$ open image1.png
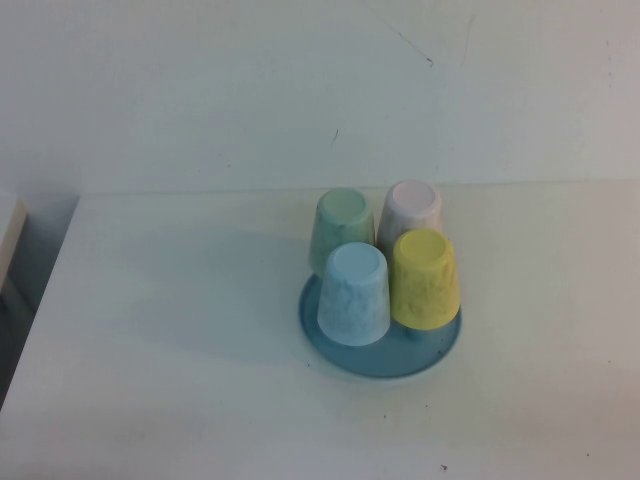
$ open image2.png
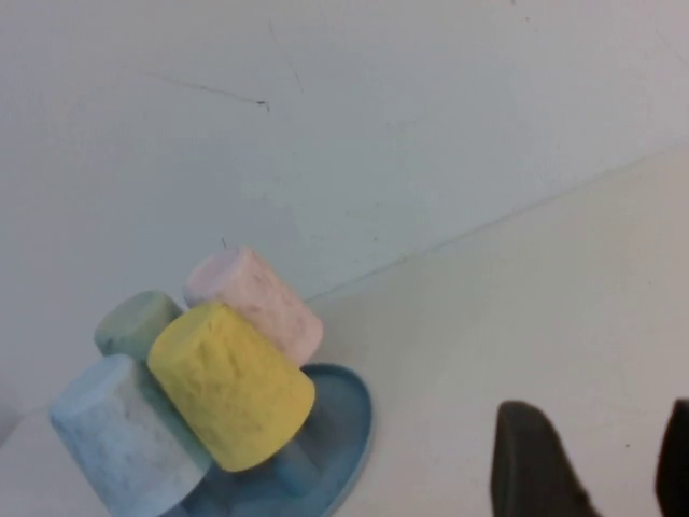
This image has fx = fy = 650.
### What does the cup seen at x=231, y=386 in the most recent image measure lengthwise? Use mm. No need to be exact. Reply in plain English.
Based on the photo, the length of the cup seen at x=231, y=386 in the most recent image is estimated at 102 mm.

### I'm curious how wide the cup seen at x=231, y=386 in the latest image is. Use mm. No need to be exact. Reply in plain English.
The cup seen at x=231, y=386 in the latest image is roughly 68 mm across.

